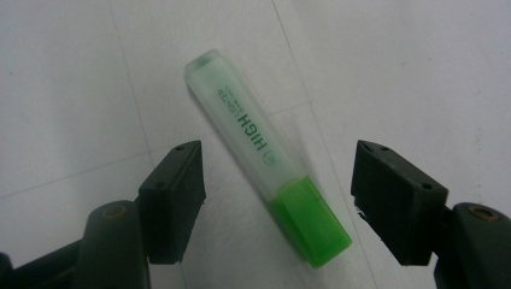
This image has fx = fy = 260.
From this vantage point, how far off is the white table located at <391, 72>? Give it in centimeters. 15.0 centimeters
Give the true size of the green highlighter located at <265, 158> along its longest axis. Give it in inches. 4.7 inches
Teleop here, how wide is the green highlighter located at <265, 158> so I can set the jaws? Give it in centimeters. 2.4 centimeters
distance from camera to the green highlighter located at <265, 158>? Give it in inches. 5.0 inches
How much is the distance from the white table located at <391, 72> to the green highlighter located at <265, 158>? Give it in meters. 0.091 meters
